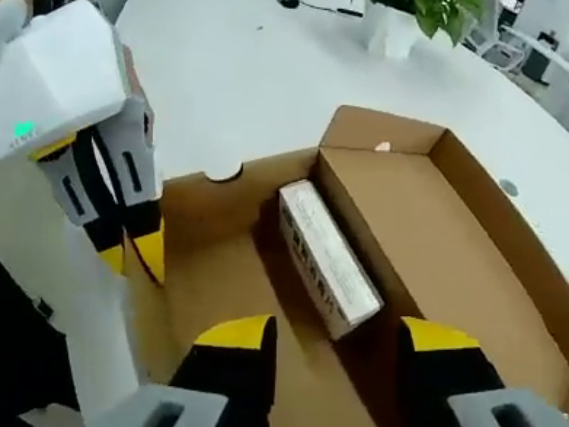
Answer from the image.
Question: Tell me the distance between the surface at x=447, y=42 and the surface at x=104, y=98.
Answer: Straight line: 1.163 m.

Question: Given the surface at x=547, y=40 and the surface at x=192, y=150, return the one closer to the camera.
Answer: The surface at x=192, y=150 is closest.

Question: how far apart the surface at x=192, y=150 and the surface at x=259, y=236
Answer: Looks like 0.146 m.

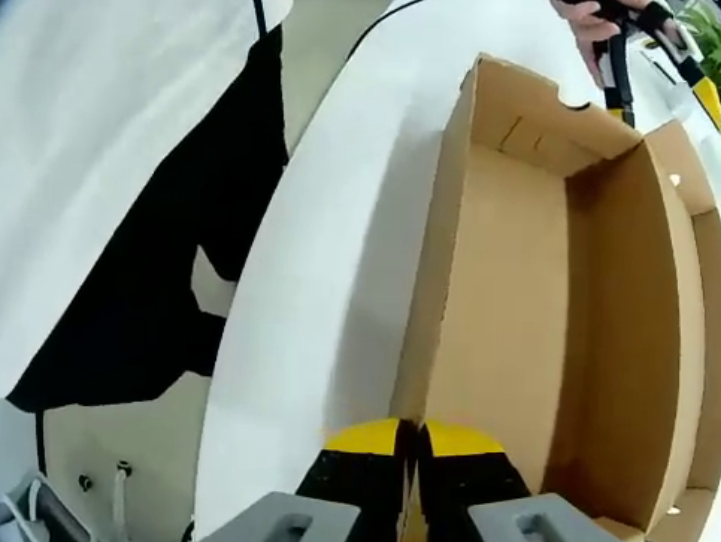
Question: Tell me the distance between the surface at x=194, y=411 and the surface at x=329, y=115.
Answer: Straight line: 0.985 m.

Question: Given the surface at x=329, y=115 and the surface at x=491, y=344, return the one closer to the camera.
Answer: The surface at x=491, y=344 is closest.

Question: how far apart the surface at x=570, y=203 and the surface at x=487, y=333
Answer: Looks like 0.149 m.

